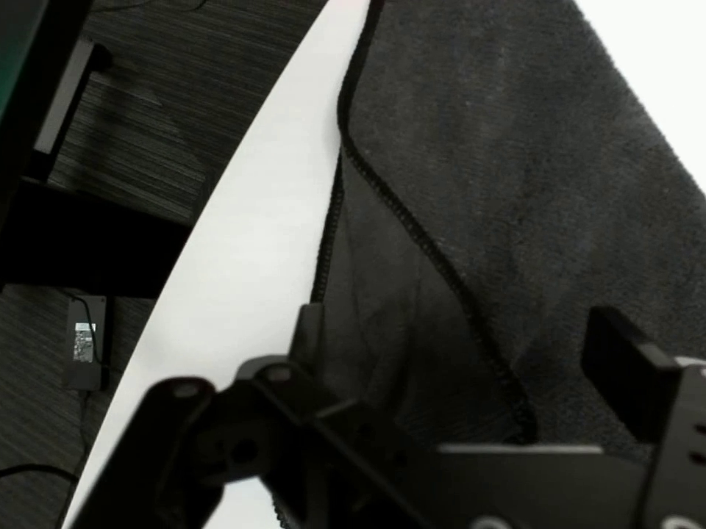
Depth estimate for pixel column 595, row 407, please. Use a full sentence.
Pixel column 595, row 407 appears at a camera distance of 19.5 centimetres.
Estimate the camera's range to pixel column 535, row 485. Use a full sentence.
From the viewpoint of this photo, pixel column 535, row 485 is 8.8 centimetres away.
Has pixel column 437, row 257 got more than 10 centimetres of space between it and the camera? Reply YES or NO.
YES
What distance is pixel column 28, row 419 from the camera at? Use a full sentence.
From the lens, pixel column 28, row 419 is about 121.0 centimetres away.
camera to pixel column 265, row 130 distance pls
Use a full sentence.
Pixel column 265, row 130 lies at roughly 24.8 centimetres from the camera.
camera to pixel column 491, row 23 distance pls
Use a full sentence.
From the look of it, pixel column 491, row 23 is 22.3 centimetres from the camera.
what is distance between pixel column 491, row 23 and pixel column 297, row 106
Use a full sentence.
The segment joining pixel column 491, row 23 and pixel column 297, row 106 has a length of 8.9 centimetres.
